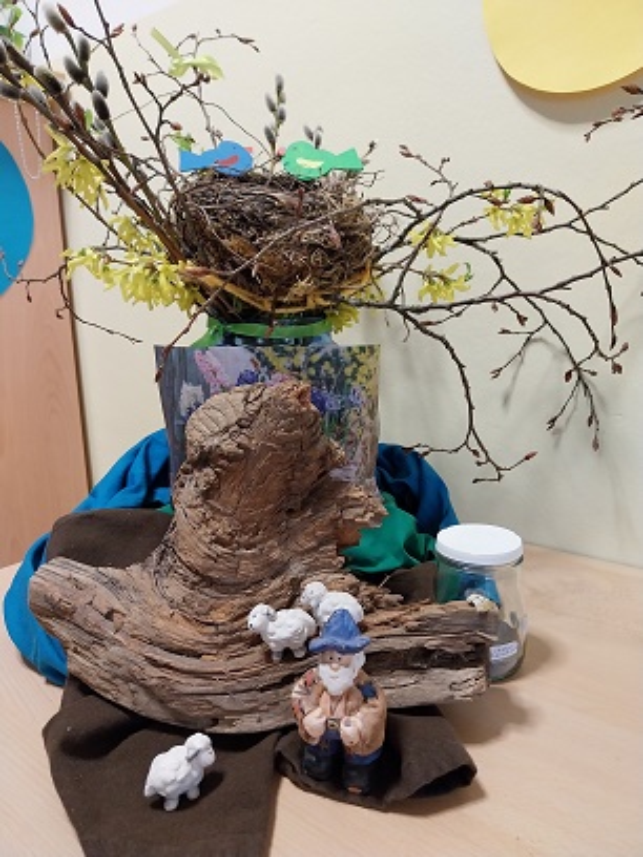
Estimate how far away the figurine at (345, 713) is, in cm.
41.2
